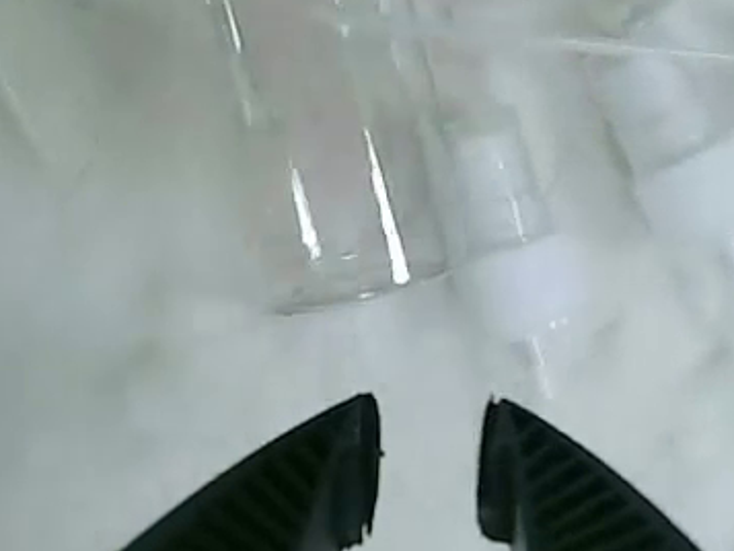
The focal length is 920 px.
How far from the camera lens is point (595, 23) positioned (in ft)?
0.604

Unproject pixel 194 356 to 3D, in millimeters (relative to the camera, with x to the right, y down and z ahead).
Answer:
(-35, 16, 190)

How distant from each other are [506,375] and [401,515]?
0.037 m

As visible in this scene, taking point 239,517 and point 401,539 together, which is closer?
point 239,517

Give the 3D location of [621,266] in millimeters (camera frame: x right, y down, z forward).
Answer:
(53, -2, 191)

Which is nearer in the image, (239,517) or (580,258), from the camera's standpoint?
(239,517)

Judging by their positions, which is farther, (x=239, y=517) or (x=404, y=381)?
(x=404, y=381)

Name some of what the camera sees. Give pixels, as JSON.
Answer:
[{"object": "clear bottle", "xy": [364, 50]}]

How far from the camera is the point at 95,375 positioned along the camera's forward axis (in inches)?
7.47

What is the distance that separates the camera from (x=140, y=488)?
193 mm

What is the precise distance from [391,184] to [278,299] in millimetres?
33

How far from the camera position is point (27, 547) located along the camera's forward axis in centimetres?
19.3

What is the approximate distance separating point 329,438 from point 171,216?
8.1cm

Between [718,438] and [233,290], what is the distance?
108 mm

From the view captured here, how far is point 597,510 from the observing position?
105 millimetres

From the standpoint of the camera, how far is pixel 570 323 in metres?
0.192

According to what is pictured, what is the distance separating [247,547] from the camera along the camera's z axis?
3.93 inches

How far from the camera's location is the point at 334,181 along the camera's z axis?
0.186 meters
